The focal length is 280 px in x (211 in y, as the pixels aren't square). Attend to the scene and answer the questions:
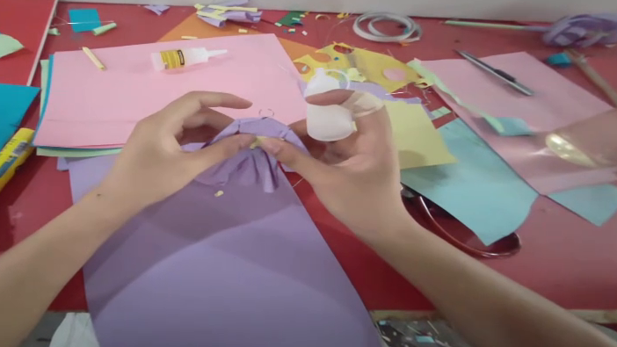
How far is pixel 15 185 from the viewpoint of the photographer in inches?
7.54

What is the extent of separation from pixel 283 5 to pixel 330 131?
39.2 centimetres

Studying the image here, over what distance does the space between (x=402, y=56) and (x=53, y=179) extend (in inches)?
20.50

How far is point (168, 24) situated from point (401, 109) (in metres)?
0.36

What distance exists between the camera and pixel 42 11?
26.9cm

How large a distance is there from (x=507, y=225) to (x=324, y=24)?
1.375ft

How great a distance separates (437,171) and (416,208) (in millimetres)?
67

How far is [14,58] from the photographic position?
0.23 m

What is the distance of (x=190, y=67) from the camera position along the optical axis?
318 millimetres

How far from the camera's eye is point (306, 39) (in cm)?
42.3

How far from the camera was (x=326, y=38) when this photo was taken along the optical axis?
17.26 inches

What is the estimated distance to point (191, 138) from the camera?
227 millimetres

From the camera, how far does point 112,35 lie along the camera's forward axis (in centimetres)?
30.7

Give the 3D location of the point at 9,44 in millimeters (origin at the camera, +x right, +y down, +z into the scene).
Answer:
(-370, -221, 228)

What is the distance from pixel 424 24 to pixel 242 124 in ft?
1.61

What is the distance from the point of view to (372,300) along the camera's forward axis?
0.924ft

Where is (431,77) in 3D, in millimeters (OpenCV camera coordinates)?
(160, -180, 454)

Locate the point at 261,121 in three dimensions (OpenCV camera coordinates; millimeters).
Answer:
(-33, -51, 204)
